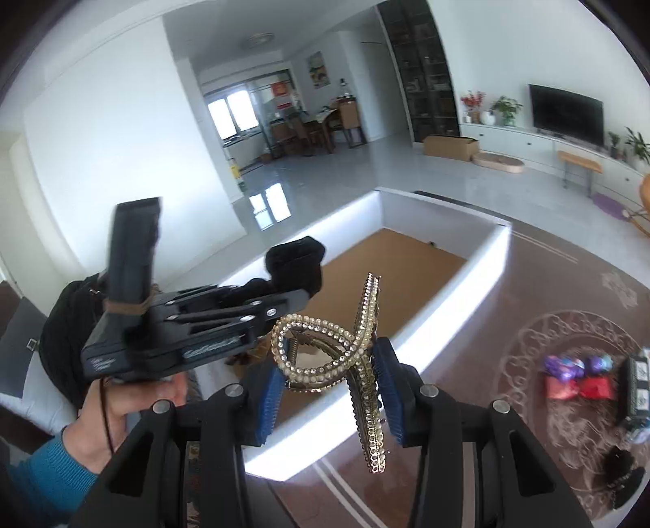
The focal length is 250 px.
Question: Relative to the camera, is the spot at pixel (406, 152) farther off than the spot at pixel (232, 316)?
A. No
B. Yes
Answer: B. Yes

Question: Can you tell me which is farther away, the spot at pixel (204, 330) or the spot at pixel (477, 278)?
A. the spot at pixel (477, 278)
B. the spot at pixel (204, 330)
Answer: A. the spot at pixel (477, 278)

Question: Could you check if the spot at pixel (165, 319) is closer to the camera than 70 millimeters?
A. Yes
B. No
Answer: B. No

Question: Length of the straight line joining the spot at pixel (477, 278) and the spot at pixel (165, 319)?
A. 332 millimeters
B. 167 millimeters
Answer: A. 332 millimeters

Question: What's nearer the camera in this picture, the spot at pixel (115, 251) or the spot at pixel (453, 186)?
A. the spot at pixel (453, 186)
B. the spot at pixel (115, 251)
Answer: B. the spot at pixel (115, 251)

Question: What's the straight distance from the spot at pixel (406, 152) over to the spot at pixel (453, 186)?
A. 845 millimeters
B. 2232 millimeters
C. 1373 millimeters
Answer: C. 1373 millimeters

